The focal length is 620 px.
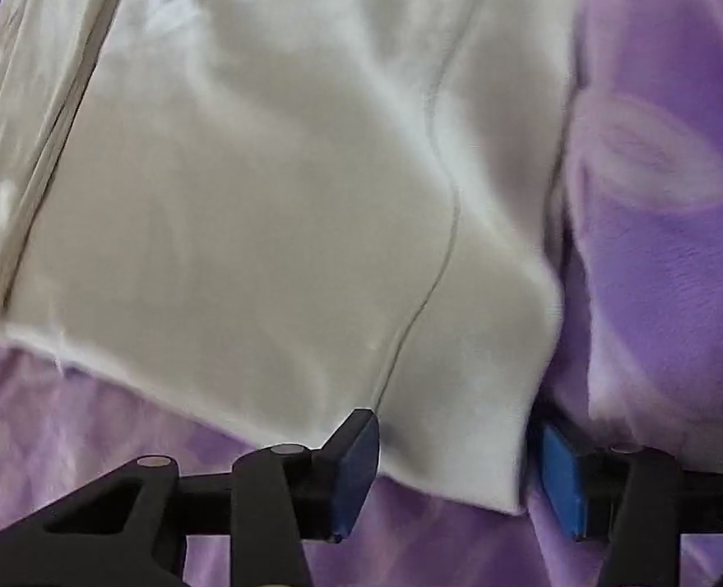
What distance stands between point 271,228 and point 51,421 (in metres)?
0.16

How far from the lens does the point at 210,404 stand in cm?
21.7

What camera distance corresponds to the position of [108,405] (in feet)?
0.87

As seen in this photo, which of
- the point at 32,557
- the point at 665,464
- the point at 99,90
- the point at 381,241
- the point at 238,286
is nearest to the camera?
the point at 32,557

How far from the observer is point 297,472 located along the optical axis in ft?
0.33

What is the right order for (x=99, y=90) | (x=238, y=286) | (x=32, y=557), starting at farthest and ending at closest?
(x=99, y=90)
(x=238, y=286)
(x=32, y=557)

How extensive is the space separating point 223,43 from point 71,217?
122 millimetres

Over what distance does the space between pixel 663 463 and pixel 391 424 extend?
97mm

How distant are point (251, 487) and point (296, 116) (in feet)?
0.61

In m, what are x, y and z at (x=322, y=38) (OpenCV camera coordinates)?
(-0.019, -0.109, 0.247)

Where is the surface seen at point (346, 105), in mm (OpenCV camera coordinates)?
(-7, -73, 232)

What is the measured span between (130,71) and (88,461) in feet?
0.71

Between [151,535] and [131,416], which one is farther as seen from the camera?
[131,416]

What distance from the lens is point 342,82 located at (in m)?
0.24

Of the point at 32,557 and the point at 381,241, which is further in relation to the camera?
the point at 381,241

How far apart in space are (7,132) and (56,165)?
133 mm

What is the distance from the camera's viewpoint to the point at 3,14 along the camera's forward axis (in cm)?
48.9

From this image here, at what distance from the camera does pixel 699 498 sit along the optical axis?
0.08m

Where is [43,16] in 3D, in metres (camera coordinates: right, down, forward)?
(-0.281, -0.228, 0.434)

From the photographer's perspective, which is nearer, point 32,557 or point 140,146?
point 32,557

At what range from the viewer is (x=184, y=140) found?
0.896 ft

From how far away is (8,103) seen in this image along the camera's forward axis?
1.404 ft

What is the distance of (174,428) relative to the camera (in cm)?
24.1
